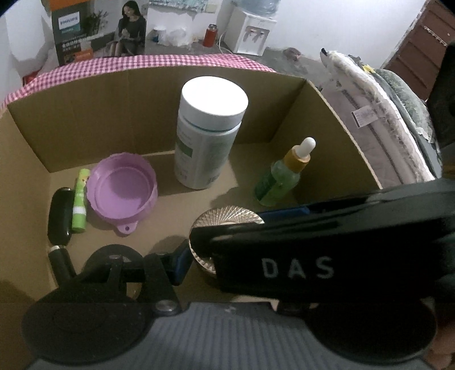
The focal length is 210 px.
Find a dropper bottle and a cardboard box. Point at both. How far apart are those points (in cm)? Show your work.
Dropper bottle: pixel (281, 178), depth ≈ 19.4 cm
Cardboard box: pixel (65, 127), depth ≈ 15.1 cm
Gap in the image plane ≈ 21.0 cm
Depth gap = 19.4 − 15.1 = 4.3 cm
Straight-line distance = √(gap in the image plane² + depth gap²) = √(21.0² + 4.3²) = 21.4 cm
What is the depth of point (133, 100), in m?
0.16
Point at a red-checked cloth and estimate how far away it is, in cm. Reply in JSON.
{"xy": [98, 66], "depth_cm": 26.6}
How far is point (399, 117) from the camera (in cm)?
38.4
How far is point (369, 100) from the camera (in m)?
0.44
